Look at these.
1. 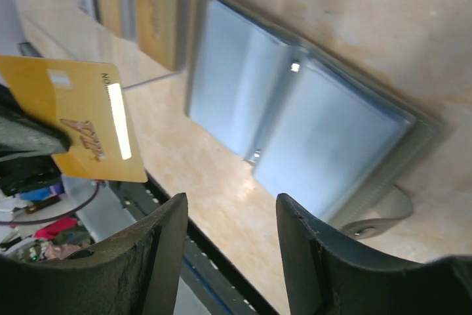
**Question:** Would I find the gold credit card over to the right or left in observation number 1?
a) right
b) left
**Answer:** b)

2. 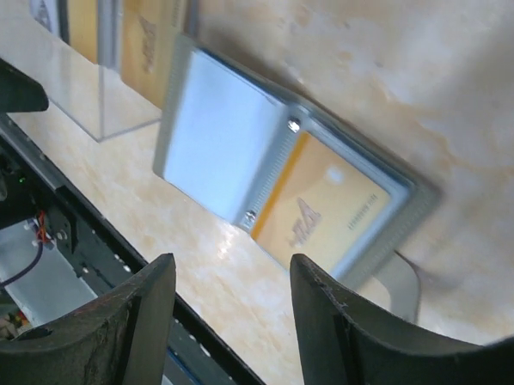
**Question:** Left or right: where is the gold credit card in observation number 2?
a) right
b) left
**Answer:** b)

